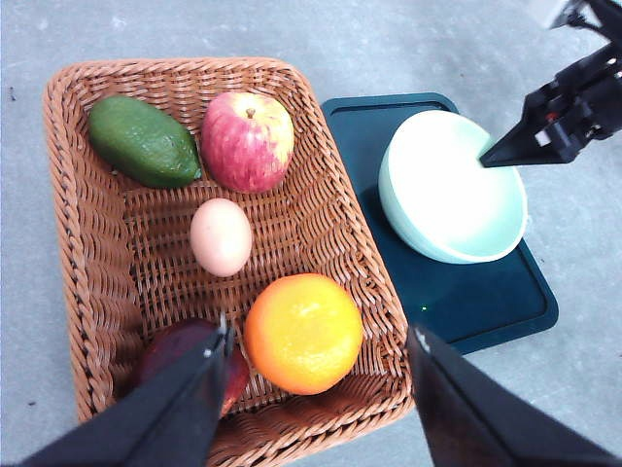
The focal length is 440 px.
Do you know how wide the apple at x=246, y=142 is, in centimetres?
6.9
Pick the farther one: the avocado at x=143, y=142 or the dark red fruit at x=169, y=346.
avocado
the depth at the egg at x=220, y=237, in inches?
12.0
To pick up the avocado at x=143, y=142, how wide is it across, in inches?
2.2
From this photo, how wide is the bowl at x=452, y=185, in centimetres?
14.0
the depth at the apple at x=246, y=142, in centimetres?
31.3
